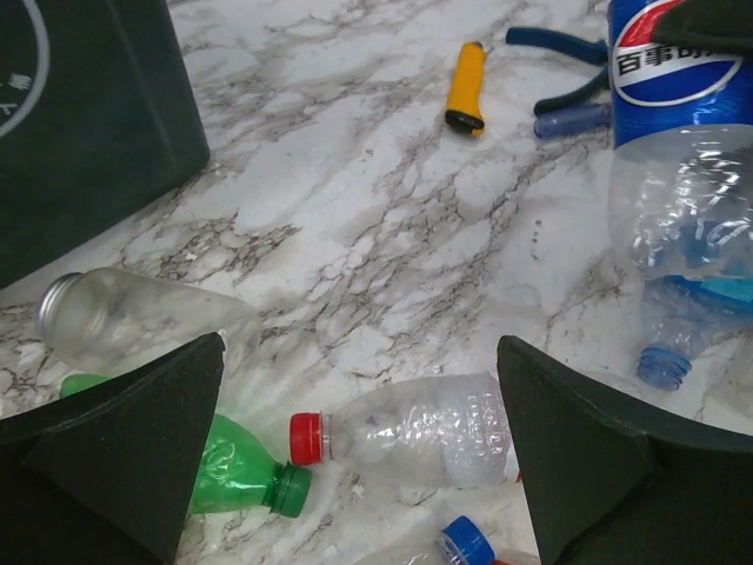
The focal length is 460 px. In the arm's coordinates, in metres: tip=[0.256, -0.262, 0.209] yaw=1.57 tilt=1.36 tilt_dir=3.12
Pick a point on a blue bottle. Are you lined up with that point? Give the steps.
Blue bottle: pixel (686, 312)
Going straight down, the gripper lands at: (353, 434)
Error right in the image ≈ 0.267 m
Error up in the image ≈ 0.102 m
Image right, in the arm's axes = (cos(yaw), sin(yaw)) = (cos(1.57), sin(1.57)) = (0.001, 1.000)
Image up, in the arm's axes = (-sin(yaw), cos(yaw)) = (-1.000, 0.001)
Move = error right × image right + error up × image up = 0.267 × (0.001, 1.000) + 0.102 × (-1.000, 0.001) = (-0.102, 0.267) m
Target = tip + move = (0.256, -0.262) + (-0.102, 0.267) = (0.154, 0.005) m
Length of the move = √((-0.102)² + 0.267²) = 0.286 m
Lined up (within 0.02 m)? 0.286 ≥ 0.02, so no
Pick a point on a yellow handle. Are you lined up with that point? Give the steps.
Yellow handle: pixel (464, 117)
Going straight down, the gripper lands at: (353, 434)
Error right in the image ≈ 0.095 m
Error up in the image ≈ 0.286 m
Image right, in the arm's axes = (cos(yaw), sin(yaw)) = (cos(1.57), sin(1.57)) = (0.001, 1.000)
Image up, in the arm's axes = (-sin(yaw), cos(yaw)) = (-1.000, 0.001)
Move = error right × image right + error up × image up = 0.095 × (0.001, 1.000) + 0.286 × (-1.000, 0.001) = (-0.286, 0.095) m
Target = tip + move = (0.256, -0.262) + (-0.286, 0.095) = (-0.030, -0.167) m
Length of the move = √((-0.286)² + 0.095²) = 0.301 m
Lined up (within 0.02 m)? 0.301 ≥ 0.02, so no
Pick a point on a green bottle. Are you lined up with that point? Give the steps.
Green bottle: pixel (239, 477)
Going straight down, the gripper lands at: (353, 434)
Error right in the image ≈ -0.067 m
Error up in the image ≈ -0.024 m
Image right, in the arm's axes = (cos(yaw), sin(yaw)) = (cos(1.57), sin(1.57)) = (0.001, 1.000)
Image up, in the arm's axes = (-sin(yaw), cos(yaw)) = (-1.000, 0.001)
Move = error right × image right + error up × image up = -0.067 × (0.001, 1.000) + (-0.024) × (-1.000, 0.001) = (0.024, -0.067) m
Target = tip + move = (0.256, -0.262) + (0.024, -0.067) = (0.280, -0.329) m
Length of the move = √(0.024² + (-0.067)²) = 0.071 m
Lined up (within 0.02 m)? 0.071 ≥ 0.02, so no
